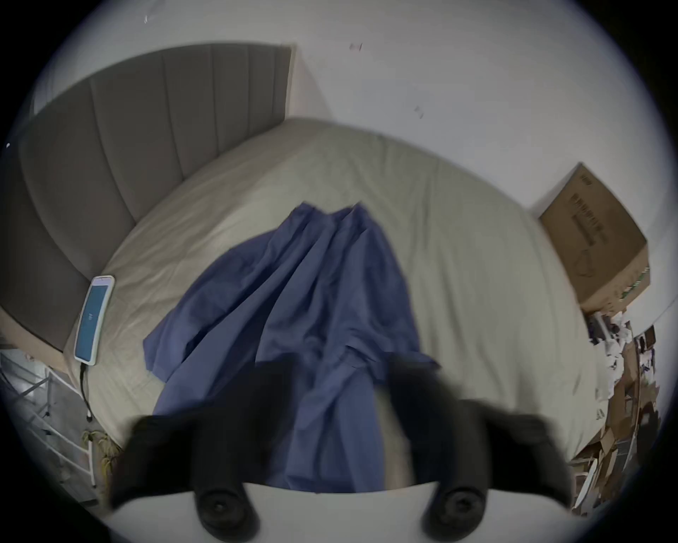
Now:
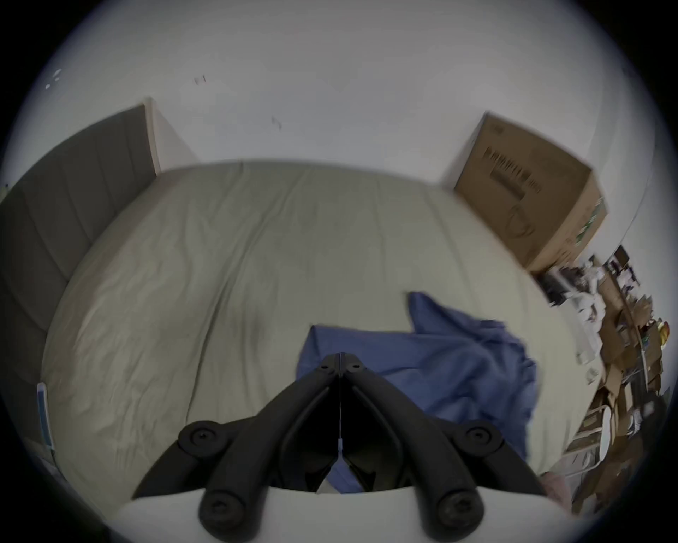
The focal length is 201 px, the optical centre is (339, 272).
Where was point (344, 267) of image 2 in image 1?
[491, 251]
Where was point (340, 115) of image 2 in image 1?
[474, 126]
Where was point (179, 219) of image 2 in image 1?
[345, 163]
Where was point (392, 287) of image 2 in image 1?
[517, 276]
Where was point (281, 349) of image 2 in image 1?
[469, 293]
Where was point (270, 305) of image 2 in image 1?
[456, 259]
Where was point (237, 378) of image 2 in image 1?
[444, 306]
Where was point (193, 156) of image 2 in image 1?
[330, 113]
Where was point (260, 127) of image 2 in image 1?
[404, 110]
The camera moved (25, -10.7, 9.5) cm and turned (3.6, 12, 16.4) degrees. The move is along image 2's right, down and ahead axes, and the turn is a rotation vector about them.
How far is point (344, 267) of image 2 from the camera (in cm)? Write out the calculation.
Same point in image 1: (491, 251)
Lens distortion: too large to triangulate
Estimated depth ≈ 38.5 cm
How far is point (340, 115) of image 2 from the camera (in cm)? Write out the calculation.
Same point in image 1: (474, 126)
Lens distortion: too large to triangulate
Estimated depth ≈ 63.7 cm
